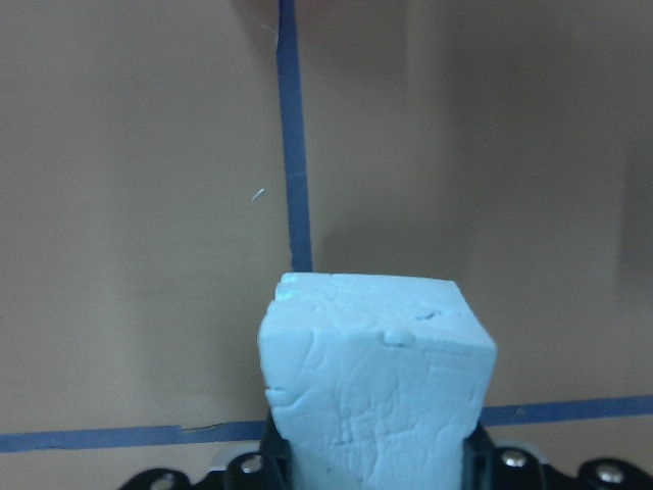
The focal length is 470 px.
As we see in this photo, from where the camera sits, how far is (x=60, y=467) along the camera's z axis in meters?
0.237

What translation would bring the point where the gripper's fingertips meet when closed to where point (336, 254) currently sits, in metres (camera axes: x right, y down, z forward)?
(-0.009, -0.054, 0.062)

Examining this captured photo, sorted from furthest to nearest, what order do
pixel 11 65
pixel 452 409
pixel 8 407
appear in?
pixel 8 407
pixel 11 65
pixel 452 409

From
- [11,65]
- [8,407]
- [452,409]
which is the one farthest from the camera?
[8,407]

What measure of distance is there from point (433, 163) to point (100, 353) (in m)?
0.183

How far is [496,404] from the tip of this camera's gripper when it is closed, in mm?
101

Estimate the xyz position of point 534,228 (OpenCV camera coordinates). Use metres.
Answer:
(0.095, -0.009, 0.220)

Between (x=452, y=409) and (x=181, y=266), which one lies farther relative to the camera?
(x=181, y=266)

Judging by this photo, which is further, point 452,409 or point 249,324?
point 249,324

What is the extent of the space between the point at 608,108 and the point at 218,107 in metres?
0.176

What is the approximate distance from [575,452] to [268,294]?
0.171 metres

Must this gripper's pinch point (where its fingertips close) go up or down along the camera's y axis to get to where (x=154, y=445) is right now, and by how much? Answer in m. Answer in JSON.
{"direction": "down", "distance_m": 0.041}

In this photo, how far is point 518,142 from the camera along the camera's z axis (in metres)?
0.215

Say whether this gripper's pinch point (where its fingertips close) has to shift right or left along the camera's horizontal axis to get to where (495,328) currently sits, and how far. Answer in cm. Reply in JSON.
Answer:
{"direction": "right", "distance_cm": 6.7}

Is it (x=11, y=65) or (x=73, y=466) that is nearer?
(x=11, y=65)

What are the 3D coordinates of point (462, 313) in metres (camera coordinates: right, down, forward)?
(0.040, 0.020, 0.142)

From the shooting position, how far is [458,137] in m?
0.215

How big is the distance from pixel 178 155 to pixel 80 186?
0.048m

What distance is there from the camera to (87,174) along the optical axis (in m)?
0.219

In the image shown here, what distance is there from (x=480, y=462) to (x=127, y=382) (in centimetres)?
18.0

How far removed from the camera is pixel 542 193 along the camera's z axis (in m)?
0.218

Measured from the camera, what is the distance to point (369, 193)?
0.219 meters

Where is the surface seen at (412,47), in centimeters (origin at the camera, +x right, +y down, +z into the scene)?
(3.7, -8.9, 21.0)

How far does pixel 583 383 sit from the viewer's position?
0.229 m

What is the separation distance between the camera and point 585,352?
0.228 m

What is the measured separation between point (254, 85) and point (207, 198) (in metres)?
0.056

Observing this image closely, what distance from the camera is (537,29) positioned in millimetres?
209
